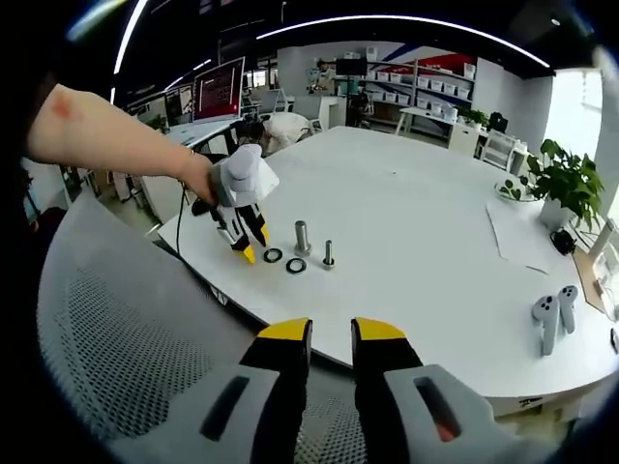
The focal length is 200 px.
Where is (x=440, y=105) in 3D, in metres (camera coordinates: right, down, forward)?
(2.878, -3.070, 3.683)

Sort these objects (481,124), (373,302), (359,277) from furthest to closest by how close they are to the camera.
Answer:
(481,124) > (359,277) > (373,302)

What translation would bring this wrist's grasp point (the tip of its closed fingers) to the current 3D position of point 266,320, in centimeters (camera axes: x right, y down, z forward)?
(-9.5, 7.8, 15.0)

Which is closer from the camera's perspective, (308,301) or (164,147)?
(164,147)

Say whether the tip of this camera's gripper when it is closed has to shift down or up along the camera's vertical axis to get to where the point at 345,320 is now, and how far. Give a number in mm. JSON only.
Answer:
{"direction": "down", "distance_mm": 74}

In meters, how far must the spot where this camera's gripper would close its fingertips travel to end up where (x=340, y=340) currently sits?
0.159

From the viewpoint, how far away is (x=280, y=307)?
295mm

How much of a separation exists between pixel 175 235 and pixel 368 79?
19.439ft

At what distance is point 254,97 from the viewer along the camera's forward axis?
3.373 metres

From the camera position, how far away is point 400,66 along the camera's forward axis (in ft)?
12.022

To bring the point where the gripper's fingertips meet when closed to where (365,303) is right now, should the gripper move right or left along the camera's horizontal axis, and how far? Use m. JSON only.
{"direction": "right", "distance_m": 0.054}

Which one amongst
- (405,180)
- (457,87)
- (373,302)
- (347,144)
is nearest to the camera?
(373,302)

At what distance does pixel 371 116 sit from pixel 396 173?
4998mm

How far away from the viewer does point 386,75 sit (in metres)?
4.031

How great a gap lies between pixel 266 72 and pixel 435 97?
4.627 m

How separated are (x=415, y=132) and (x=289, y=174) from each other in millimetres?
4937

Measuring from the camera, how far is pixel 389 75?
3990 millimetres

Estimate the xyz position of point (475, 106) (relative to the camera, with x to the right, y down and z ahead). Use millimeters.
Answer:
(3601, -2943, 3116)

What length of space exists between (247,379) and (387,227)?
16.49 inches

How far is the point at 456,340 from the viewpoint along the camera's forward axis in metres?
0.231

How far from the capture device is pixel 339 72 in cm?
325.7

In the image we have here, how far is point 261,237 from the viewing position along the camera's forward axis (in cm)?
36.8

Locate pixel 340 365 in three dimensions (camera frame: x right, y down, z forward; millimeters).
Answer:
(24, 178, 229)

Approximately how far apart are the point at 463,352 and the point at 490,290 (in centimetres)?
15.4

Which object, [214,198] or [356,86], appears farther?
[356,86]

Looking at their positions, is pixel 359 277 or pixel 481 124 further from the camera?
pixel 481 124

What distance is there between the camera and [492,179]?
69.3 centimetres
